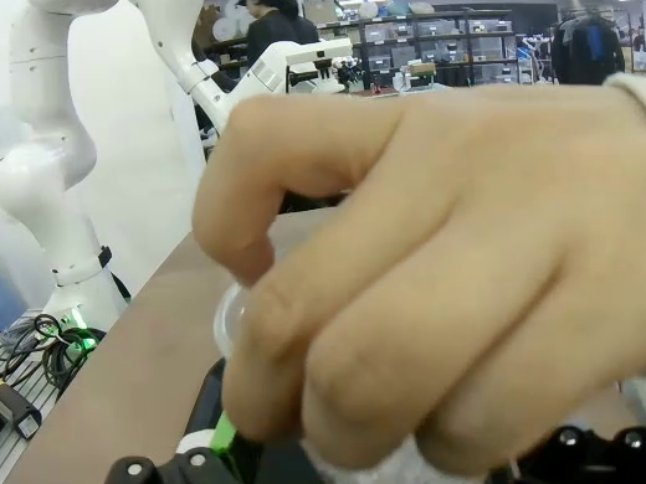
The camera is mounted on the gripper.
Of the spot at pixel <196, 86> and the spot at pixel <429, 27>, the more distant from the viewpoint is the spot at pixel <429, 27>.
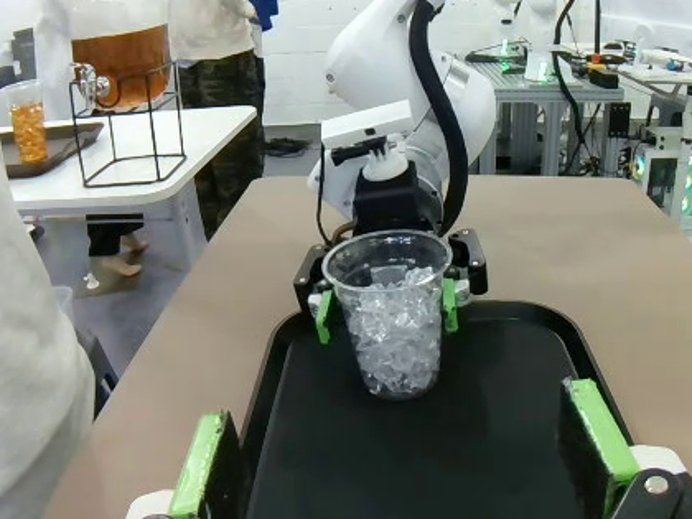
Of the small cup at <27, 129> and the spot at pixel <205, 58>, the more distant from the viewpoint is the spot at pixel <205, 58>.
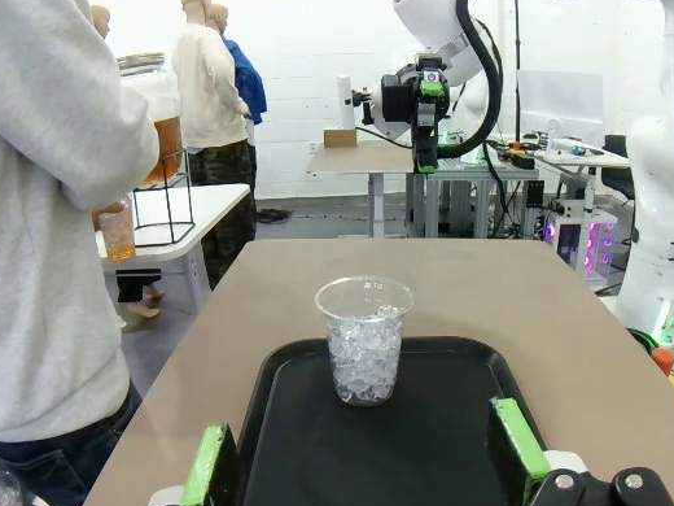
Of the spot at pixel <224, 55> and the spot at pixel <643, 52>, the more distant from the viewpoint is the spot at pixel <643, 52>.
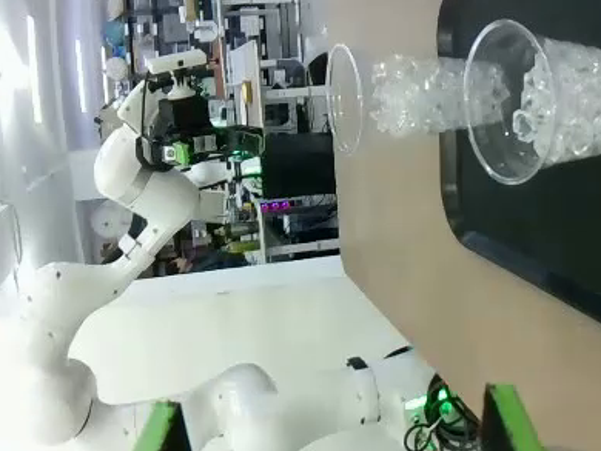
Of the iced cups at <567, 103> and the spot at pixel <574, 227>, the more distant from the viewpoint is the spot at pixel <574, 227>.
